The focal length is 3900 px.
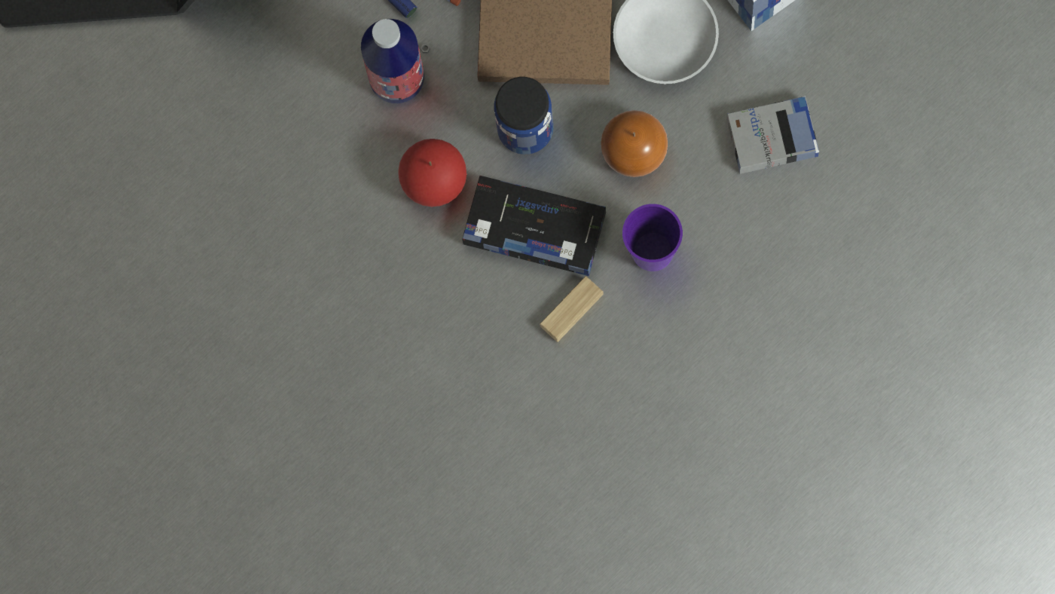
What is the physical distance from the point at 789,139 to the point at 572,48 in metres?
0.270

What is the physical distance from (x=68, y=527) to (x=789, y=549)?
809 millimetres

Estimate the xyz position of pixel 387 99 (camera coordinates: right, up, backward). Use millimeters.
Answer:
(-160, 226, -4467)

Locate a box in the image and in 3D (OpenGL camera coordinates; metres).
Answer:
[533,225], at (0.007, 0.081, -4.411)

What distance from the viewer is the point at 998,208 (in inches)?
174.26

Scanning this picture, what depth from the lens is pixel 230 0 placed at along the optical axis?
177.58 inches

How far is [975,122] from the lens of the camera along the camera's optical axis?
175.16 inches

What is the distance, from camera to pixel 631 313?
4414 millimetres

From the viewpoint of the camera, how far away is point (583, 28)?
14.649ft

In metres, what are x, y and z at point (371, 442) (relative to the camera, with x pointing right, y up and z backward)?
(-0.175, -0.163, -4.391)

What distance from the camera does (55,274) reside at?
175.04 inches

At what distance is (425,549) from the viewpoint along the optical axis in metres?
4.362

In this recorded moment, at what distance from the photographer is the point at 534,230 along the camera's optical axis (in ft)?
14.467

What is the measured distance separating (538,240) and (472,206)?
0.084 m

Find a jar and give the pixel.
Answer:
(524,115)

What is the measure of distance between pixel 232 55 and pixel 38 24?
228 millimetres
